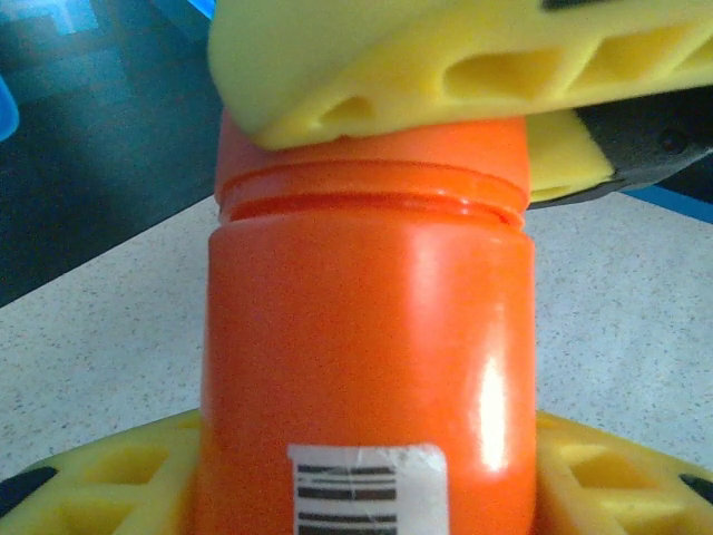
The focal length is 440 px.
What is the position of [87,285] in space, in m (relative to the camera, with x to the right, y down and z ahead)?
(-0.271, 0.019, 0.433)

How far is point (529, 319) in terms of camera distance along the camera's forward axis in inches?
2.42

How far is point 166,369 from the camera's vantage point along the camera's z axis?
0.362 meters

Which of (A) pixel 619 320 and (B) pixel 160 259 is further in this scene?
(B) pixel 160 259

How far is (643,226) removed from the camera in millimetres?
505

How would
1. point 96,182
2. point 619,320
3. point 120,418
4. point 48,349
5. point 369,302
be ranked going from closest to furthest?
point 369,302 → point 120,418 → point 48,349 → point 619,320 → point 96,182

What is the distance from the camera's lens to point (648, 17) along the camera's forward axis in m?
0.037

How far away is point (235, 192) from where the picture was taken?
6.1 centimetres

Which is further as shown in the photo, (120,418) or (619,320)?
(619,320)

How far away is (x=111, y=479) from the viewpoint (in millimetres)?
65

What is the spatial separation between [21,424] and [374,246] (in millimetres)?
396

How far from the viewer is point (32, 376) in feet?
1.172

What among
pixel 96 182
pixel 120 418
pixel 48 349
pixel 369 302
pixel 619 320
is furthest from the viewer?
pixel 96 182

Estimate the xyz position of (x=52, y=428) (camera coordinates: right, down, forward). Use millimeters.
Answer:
(-229, 122, 324)

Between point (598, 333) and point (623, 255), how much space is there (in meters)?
0.127

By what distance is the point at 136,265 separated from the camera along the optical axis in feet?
1.489

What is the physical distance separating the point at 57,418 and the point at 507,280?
15.24 inches

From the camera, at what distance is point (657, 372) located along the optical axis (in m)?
0.359

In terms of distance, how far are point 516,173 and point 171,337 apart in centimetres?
38.5

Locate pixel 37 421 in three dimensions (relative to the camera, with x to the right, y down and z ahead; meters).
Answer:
(-0.244, 0.118, 0.328)

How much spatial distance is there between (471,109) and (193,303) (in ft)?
1.340

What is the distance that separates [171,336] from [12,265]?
17.1 cm

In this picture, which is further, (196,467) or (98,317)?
(98,317)
